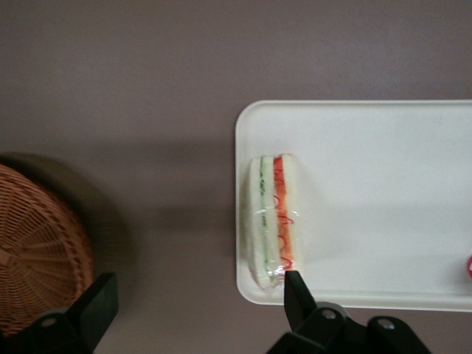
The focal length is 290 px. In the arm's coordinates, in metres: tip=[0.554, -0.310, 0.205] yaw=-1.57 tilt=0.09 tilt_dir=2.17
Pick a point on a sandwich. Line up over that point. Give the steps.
Sandwich: at (273, 217)
Going straight down, the gripper lands at: (239, 188)
Offset right in the picture ≈ 0.039 m
Offset up in the picture ≈ -0.016 m
Picture right, in the arm's axes = (cos(yaw), sin(yaw)) = (cos(-1.57), sin(-1.57)) = (0.001, -1.000)
Picture up, in the arm's axes = (-sin(yaw), cos(yaw)) = (1.000, 0.001)
Move = offset right × picture right + offset up × picture up = 0.039 × (0.001, -1.000) + (-0.016) × (1.000, 0.001) = (-0.016, -0.039) m
Target = tip + move = (0.554, -0.310) + (-0.016, -0.039) = (0.538, -0.349) m
Distance to move = √((-0.016)² + (-0.039)²) = 0.042 m
Lined up before moving (within 0.02 m)? 0.042 ≥ 0.02, so no
